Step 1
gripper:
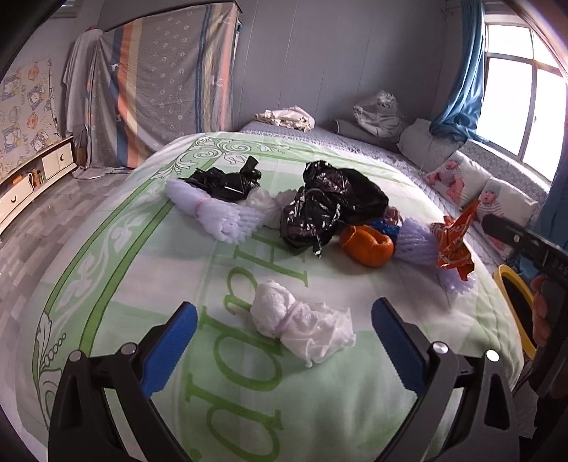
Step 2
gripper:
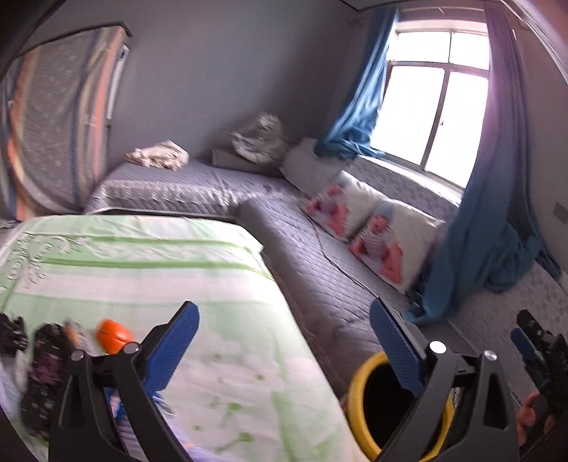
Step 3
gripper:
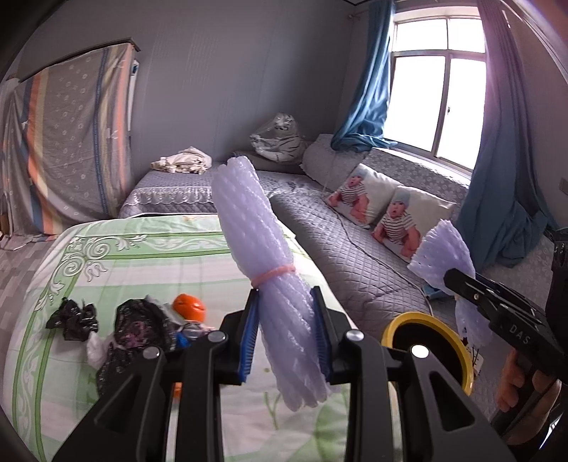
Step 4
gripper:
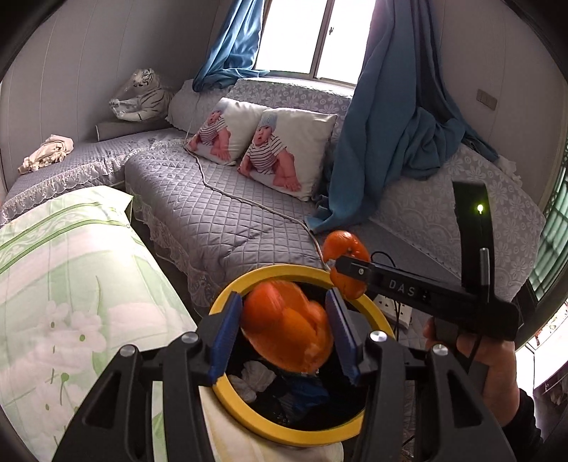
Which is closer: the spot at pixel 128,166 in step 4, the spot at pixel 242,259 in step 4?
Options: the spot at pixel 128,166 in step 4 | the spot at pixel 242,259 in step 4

the spot at pixel 242,259 in step 4

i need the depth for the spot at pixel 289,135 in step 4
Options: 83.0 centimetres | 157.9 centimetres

83.0 centimetres

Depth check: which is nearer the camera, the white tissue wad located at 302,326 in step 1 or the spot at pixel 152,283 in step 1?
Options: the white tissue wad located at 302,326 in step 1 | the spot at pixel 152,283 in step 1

the white tissue wad located at 302,326 in step 1

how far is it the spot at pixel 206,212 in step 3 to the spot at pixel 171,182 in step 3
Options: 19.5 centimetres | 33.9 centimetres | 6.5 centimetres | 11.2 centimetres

33.9 centimetres

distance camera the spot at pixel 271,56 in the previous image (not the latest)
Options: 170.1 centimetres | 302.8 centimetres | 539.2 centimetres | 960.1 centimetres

170.1 centimetres

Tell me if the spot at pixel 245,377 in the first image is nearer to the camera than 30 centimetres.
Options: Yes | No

Yes

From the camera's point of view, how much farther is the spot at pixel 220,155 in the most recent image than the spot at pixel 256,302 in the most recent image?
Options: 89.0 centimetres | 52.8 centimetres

89.0 centimetres

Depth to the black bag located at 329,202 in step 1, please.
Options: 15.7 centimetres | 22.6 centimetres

22.6 centimetres

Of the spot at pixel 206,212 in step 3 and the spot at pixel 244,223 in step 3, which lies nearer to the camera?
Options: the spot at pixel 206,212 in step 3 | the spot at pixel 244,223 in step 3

the spot at pixel 244,223 in step 3

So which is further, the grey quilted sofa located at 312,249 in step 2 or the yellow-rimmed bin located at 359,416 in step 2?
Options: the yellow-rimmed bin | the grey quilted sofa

the grey quilted sofa

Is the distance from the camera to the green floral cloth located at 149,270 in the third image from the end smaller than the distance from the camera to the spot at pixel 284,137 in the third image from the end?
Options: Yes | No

Yes

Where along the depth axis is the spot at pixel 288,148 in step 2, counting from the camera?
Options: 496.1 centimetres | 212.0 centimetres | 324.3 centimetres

212.0 centimetres

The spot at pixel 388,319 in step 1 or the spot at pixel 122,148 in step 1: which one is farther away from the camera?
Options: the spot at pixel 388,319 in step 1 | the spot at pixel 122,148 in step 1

the spot at pixel 122,148 in step 1

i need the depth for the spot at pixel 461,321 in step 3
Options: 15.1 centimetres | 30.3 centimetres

15.1 centimetres

